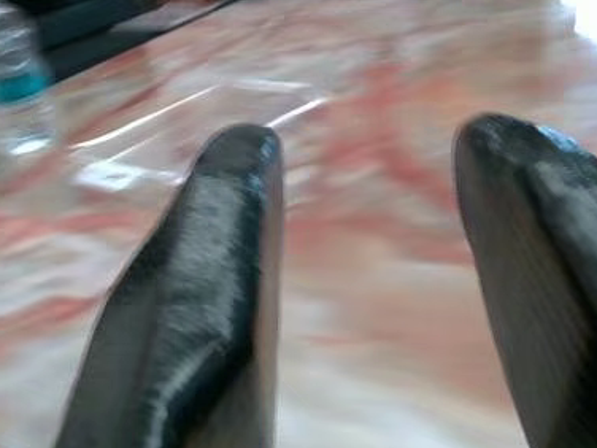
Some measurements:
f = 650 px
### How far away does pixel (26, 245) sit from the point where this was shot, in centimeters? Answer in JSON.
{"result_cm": 42.5}

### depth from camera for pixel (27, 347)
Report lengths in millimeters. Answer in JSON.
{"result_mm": 321}

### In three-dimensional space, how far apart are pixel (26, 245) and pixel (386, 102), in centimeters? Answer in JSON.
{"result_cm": 31.0}

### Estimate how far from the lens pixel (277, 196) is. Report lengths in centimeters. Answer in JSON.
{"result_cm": 8.1}

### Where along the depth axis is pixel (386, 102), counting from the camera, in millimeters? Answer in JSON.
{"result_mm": 554}

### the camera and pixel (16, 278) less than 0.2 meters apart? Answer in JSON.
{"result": false}

